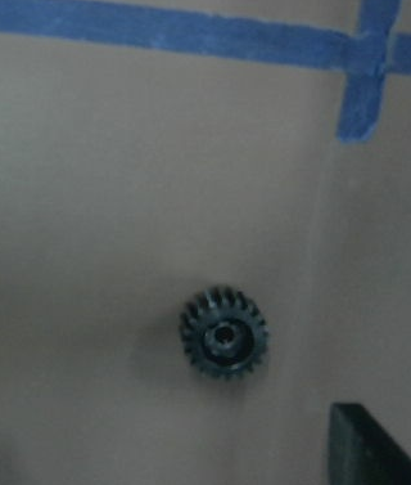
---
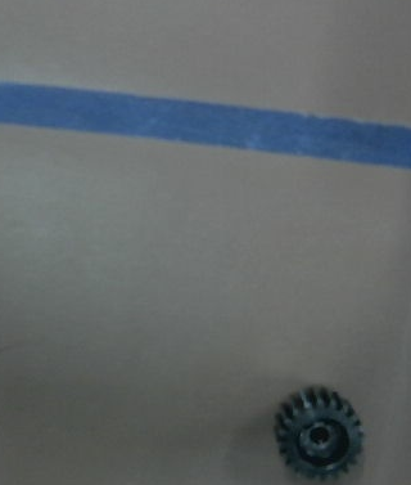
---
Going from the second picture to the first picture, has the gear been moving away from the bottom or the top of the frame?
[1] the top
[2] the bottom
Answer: [2]
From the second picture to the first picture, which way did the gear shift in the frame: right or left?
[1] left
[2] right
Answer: [1]
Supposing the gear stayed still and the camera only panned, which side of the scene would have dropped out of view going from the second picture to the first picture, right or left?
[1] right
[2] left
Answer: [2]
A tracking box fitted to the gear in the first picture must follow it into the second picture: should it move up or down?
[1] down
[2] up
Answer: [1]
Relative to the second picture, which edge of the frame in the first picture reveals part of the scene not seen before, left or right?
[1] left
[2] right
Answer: [2]
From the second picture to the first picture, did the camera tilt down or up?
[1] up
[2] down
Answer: [2]
